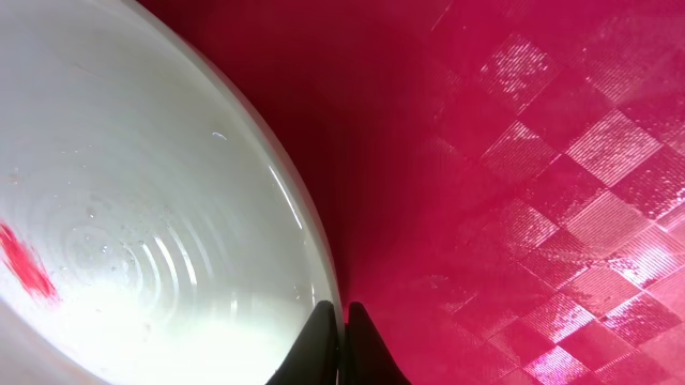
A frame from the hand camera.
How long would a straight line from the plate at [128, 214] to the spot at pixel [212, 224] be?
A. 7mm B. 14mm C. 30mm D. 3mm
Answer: C.
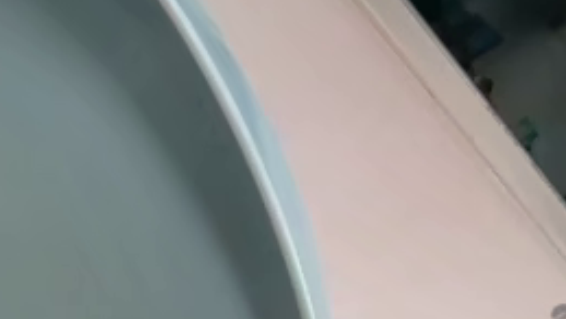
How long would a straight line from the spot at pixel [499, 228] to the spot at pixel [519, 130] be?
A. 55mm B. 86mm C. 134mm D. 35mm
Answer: B.
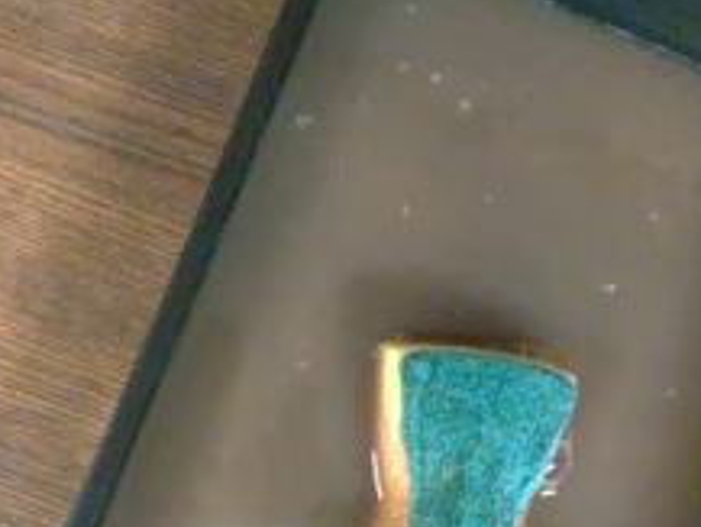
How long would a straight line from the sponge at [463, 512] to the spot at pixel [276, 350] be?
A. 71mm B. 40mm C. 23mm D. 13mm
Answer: A.
